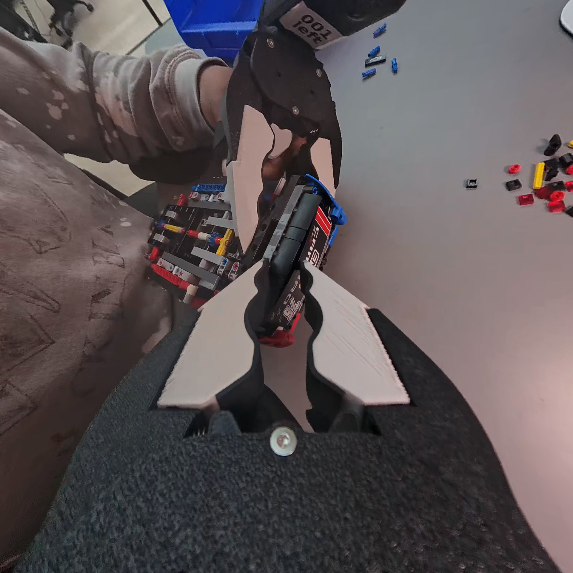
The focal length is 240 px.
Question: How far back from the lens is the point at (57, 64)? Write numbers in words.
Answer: Two hundred seventy-one millimetres

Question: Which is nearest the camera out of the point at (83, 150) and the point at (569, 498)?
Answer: The point at (569, 498)

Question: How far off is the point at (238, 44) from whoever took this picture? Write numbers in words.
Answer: Three hundred fifty-seven millimetres

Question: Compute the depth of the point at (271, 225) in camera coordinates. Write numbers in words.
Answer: One hundred seventy millimetres

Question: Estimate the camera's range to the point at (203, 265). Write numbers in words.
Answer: Two hundred six millimetres

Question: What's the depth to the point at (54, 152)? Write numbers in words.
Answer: Two hundred sixty millimetres

